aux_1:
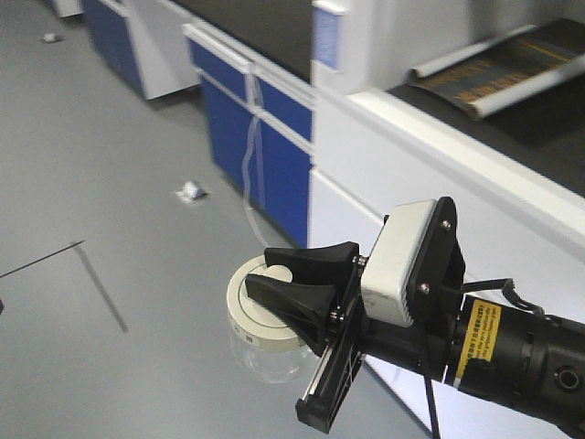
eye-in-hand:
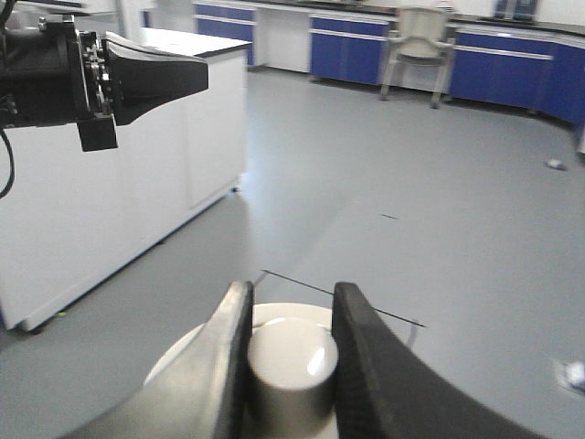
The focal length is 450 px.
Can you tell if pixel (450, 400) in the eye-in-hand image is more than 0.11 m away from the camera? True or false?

False.

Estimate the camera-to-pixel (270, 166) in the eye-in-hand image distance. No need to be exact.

2.9 m.

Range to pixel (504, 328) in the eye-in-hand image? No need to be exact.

1.6 m.

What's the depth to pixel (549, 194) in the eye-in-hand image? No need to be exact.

2.7 m.

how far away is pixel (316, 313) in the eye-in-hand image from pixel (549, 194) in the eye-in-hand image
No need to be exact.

3.0 m.

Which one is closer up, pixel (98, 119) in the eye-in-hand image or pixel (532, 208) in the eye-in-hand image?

Pixel (98, 119) in the eye-in-hand image.

